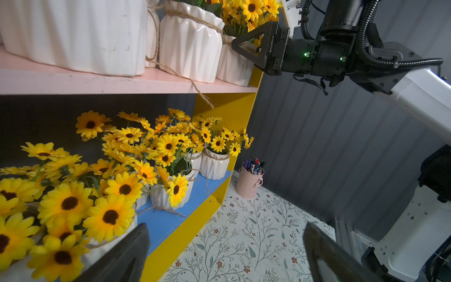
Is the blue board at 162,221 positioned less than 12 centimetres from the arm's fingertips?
no
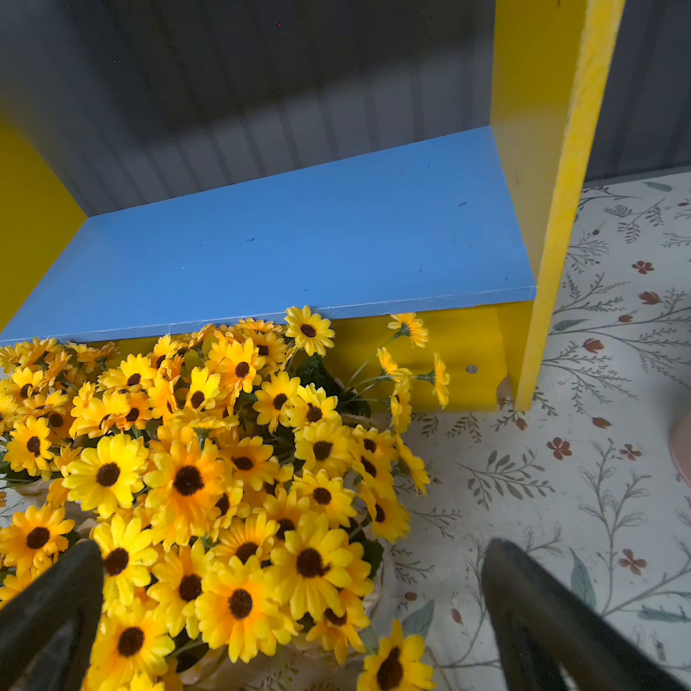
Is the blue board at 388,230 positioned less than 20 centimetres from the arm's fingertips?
no
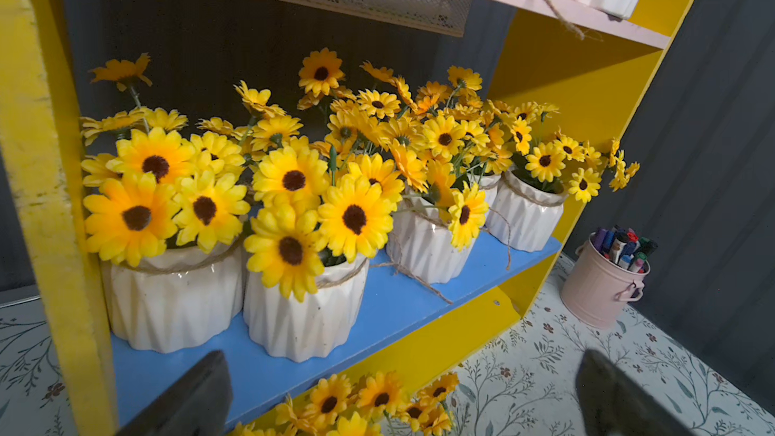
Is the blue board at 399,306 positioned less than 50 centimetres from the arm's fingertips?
yes
